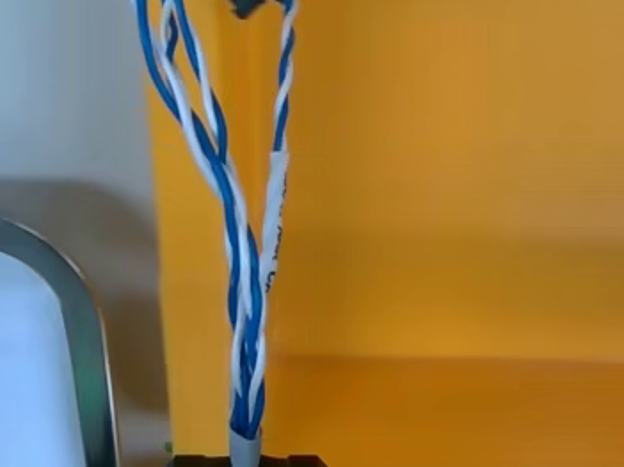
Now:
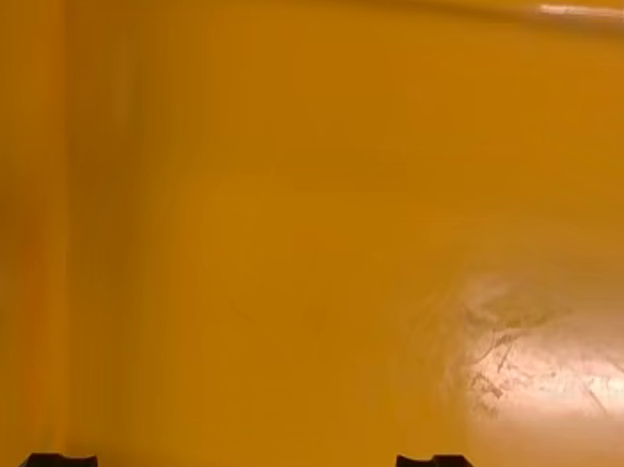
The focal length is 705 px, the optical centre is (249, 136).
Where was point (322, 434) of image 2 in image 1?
out of view
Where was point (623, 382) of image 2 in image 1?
out of view
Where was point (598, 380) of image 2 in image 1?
out of view
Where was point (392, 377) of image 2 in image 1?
out of view
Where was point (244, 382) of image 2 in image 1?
out of view
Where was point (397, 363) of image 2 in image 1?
out of view
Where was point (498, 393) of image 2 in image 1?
out of view
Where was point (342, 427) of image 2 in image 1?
out of view
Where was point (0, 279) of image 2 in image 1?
out of view
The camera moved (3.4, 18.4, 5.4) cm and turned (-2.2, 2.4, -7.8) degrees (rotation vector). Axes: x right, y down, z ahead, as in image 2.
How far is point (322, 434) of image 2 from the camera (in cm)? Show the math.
Match in image 1: out of view, so can't triangulate
Estimated depth ≈ 29.6 cm
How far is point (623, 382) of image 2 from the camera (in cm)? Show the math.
Match in image 1: out of view, so can't triangulate
Estimated depth ≈ 27.4 cm
